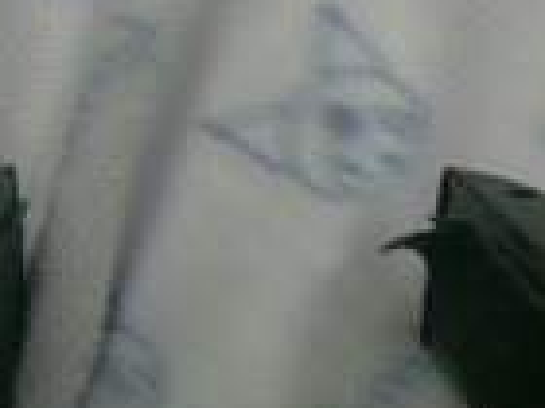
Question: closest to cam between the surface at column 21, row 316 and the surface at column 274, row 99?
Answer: surface at column 21, row 316

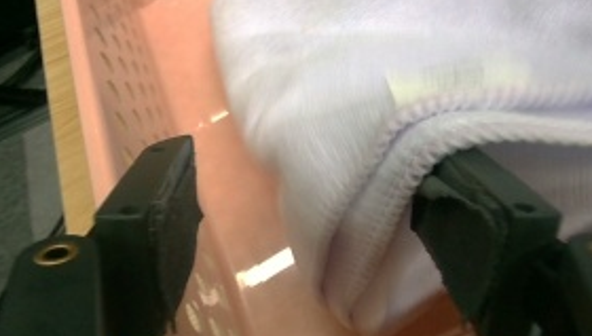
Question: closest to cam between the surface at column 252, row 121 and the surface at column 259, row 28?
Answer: surface at column 252, row 121

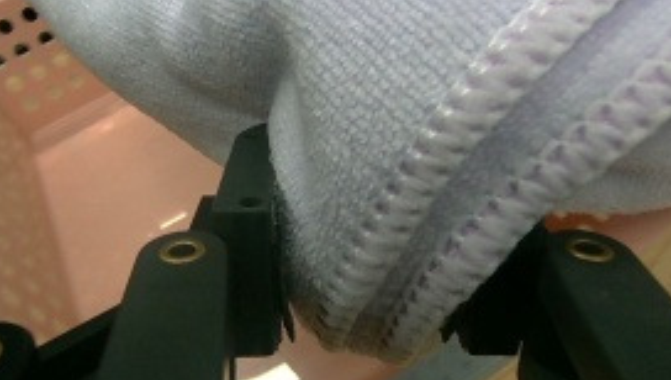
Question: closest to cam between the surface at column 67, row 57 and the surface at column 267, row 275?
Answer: surface at column 267, row 275

